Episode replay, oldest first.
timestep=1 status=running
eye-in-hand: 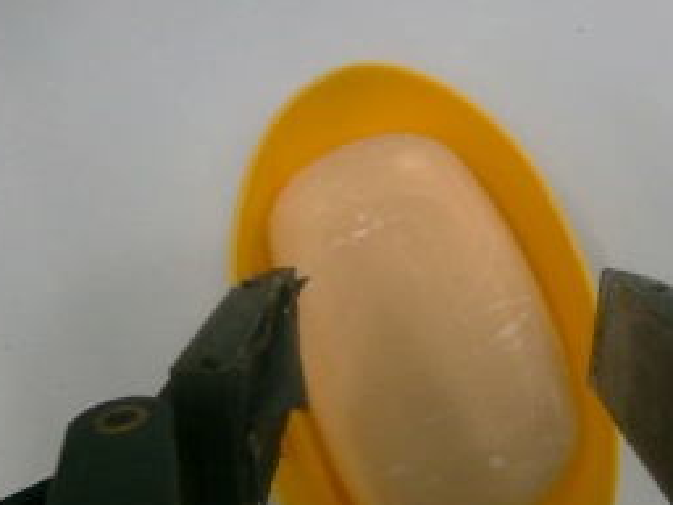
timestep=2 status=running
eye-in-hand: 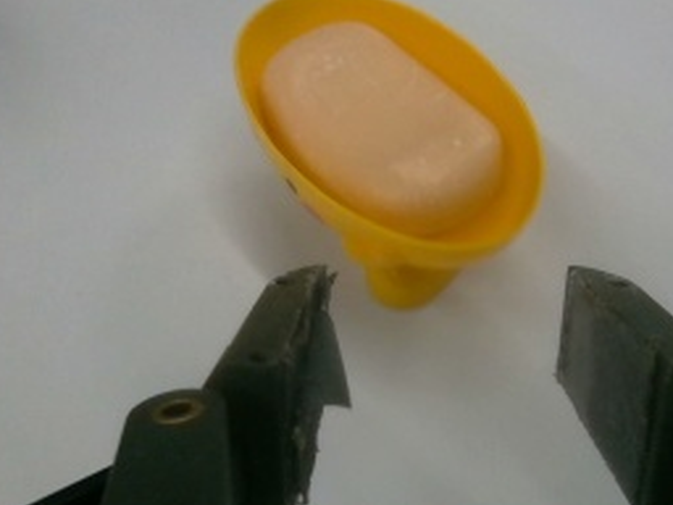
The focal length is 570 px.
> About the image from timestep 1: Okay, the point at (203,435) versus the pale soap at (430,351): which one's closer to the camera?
The point at (203,435) is closest.
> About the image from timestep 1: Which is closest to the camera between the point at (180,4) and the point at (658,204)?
The point at (658,204), I think.
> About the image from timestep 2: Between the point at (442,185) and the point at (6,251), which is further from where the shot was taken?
The point at (6,251) sits farther back.
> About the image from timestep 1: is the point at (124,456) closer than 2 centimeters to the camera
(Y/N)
N.
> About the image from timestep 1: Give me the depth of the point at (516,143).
The point at (516,143) sits about 19.0 centimeters away.
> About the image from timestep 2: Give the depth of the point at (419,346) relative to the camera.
It's roughly 18.8 centimeters from the lens.
